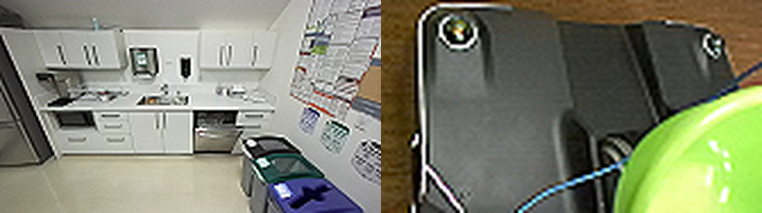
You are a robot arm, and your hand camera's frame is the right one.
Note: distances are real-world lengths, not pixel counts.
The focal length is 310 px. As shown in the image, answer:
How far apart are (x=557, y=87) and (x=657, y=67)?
0.754 feet

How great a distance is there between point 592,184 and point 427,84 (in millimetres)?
272

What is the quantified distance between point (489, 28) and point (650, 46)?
0.324m

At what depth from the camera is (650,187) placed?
148 mm

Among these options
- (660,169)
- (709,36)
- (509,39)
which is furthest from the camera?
(709,36)

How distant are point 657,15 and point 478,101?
643mm

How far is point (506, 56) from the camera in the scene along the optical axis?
1.620 ft

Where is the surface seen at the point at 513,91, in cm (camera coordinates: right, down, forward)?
(-9.1, -2.4, 48.0)

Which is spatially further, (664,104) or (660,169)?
(664,104)

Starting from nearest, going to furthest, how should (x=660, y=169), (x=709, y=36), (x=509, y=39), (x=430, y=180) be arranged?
(x=660, y=169) → (x=430, y=180) → (x=509, y=39) → (x=709, y=36)

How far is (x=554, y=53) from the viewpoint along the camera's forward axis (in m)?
0.530

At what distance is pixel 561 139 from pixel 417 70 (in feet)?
0.772

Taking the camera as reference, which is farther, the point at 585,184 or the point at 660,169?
the point at 585,184

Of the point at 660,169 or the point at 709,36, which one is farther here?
the point at 709,36

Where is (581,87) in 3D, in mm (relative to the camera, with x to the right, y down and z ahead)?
(19, -35, 577)

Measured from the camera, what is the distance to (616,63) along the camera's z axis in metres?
0.636

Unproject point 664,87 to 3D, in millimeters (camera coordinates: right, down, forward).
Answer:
(180, -37, 616)

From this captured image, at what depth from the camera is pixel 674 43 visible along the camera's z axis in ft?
2.195

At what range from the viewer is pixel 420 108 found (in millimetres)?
425

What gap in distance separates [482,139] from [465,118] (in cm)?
3.9

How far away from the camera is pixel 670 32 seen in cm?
67.5

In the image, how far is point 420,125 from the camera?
1.383ft

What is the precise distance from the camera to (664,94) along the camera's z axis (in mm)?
610
